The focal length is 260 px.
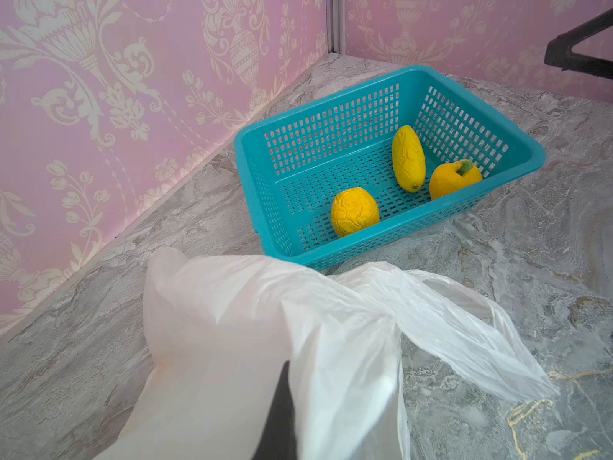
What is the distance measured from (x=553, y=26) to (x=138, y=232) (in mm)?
872

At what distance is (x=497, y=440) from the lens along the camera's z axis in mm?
265

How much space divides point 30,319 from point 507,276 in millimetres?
719

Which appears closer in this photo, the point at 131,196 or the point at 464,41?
the point at 131,196

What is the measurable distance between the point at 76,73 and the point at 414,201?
1.754ft

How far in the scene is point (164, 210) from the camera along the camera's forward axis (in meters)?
0.496

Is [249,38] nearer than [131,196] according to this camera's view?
No

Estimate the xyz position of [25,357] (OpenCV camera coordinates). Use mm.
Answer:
(-420, 178, 375)

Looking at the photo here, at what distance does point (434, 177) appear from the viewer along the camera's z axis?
38.2 centimetres

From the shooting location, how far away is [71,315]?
1.318 feet

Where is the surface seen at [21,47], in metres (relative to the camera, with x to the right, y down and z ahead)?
(-0.356, -0.212, 0.307)

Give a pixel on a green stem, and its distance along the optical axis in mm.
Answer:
(466, 166), 361 mm

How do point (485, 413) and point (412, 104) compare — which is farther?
point (412, 104)

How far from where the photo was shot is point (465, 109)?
1.271 ft

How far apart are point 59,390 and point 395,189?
0.564 m

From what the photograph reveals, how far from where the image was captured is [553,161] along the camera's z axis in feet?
1.420

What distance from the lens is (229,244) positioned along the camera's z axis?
1.417ft

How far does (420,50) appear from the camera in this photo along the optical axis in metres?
0.665
